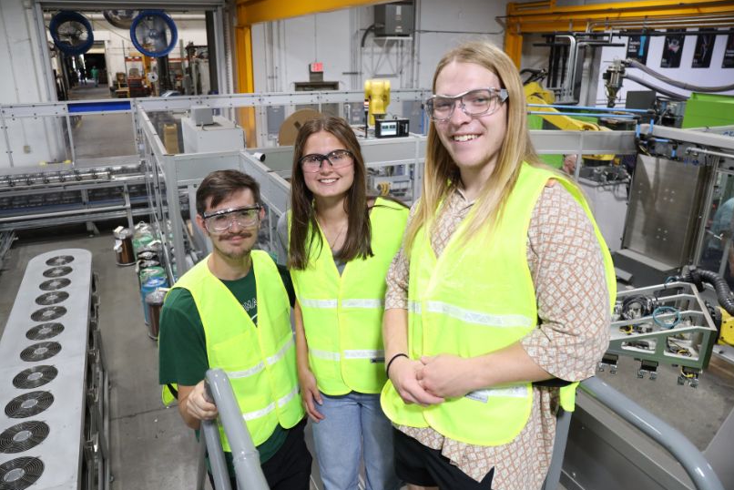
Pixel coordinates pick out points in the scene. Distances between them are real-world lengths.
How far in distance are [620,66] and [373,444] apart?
638cm

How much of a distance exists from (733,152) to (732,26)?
592cm

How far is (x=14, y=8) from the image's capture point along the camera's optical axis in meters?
8.34

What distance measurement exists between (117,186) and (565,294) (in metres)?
7.62

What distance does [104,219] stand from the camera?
8097 mm

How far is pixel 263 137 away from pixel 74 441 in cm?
785

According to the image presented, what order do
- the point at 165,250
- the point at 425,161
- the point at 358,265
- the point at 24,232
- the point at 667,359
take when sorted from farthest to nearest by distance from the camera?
the point at 24,232, the point at 165,250, the point at 667,359, the point at 358,265, the point at 425,161

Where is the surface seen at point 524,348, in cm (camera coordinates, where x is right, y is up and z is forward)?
(32, -21, 107)

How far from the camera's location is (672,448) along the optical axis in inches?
47.5

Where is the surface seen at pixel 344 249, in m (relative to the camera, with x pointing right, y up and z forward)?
(-0.07, -0.01, 1.63)

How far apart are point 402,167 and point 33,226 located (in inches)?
201

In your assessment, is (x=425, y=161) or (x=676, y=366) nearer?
(x=425, y=161)

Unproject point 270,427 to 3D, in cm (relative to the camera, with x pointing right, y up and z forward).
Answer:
(-32, -61, 176)

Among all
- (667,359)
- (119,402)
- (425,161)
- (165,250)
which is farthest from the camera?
(165,250)

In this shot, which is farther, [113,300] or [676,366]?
[113,300]

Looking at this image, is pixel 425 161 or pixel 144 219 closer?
pixel 425 161

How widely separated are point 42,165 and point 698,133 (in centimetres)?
816

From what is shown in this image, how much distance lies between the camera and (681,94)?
11.7 metres

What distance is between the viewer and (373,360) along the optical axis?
1.67 metres

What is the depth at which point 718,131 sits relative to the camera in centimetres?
498

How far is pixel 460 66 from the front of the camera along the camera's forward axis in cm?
113

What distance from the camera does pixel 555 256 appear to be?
1.02 metres

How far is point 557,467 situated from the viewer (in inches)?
56.4
